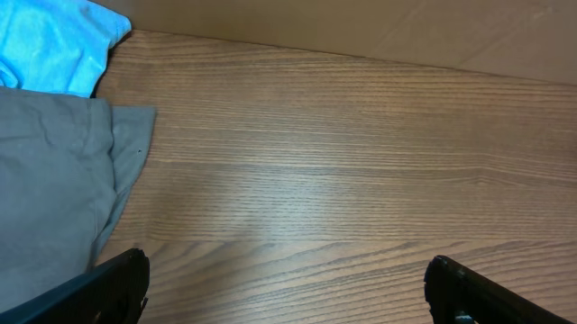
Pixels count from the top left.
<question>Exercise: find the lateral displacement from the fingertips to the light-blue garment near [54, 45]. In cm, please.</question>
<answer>left by 25.0 centimeters</answer>
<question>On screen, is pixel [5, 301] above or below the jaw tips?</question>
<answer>below</answer>
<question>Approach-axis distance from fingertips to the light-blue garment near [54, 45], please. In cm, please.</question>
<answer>26.0 centimeters</answer>
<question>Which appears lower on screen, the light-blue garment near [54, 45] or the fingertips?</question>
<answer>the fingertips</answer>
